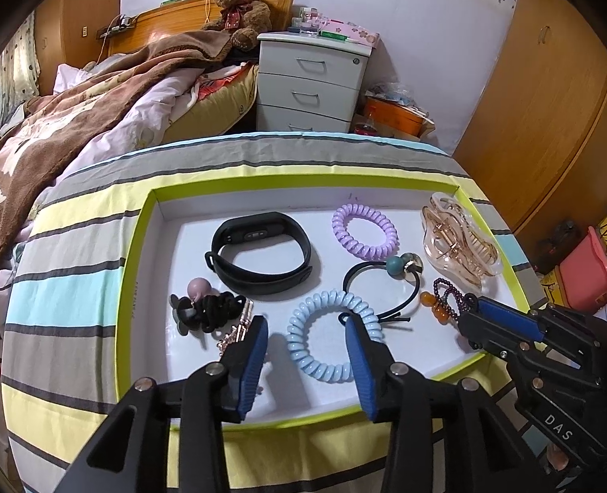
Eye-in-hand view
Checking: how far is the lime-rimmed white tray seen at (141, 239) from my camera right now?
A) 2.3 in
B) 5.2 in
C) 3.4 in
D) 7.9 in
B) 5.2 in
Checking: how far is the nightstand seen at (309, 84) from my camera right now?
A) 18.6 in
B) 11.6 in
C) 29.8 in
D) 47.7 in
C) 29.8 in
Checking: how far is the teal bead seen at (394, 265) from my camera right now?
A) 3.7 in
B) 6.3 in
B) 6.3 in
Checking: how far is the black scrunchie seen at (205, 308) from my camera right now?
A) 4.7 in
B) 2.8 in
A) 4.7 in
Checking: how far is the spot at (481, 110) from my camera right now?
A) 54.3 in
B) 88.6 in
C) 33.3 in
C) 33.3 in
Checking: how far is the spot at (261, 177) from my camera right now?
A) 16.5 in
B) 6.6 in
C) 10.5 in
B) 6.6 in
